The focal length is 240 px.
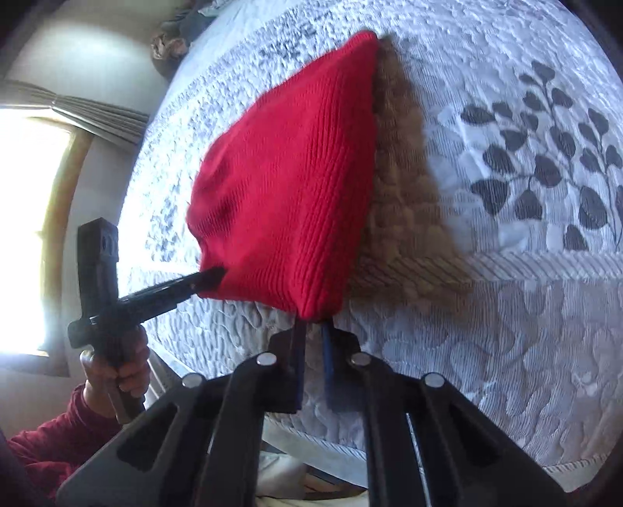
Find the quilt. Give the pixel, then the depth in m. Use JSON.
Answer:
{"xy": [506, 312], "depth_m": 0.104}

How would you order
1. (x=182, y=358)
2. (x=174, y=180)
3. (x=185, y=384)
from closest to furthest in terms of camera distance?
(x=185, y=384) → (x=182, y=358) → (x=174, y=180)

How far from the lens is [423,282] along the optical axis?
0.139m

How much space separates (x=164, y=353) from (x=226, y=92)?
0.552 meters

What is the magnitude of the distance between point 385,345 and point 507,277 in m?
0.092

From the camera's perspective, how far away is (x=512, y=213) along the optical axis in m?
0.106

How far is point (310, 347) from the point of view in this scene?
0.184m

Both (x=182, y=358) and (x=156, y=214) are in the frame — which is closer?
(x=182, y=358)

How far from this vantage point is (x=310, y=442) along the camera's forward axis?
176 mm

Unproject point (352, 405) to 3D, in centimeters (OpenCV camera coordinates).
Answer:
(1.4, 5.1, 7.1)

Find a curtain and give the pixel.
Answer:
[97, 118]

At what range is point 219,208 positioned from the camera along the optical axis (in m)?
0.235

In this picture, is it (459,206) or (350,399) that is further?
(459,206)

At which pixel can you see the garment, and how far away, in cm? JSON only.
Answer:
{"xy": [292, 187], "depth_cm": 16.1}

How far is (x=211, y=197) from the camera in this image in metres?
0.248

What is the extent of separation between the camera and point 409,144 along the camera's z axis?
153mm

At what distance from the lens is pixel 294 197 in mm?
157

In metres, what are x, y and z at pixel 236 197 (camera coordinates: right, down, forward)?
(-0.073, -0.058, 0.223)

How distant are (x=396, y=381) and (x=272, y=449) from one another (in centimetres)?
25.3

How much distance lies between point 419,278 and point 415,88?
0.160 m
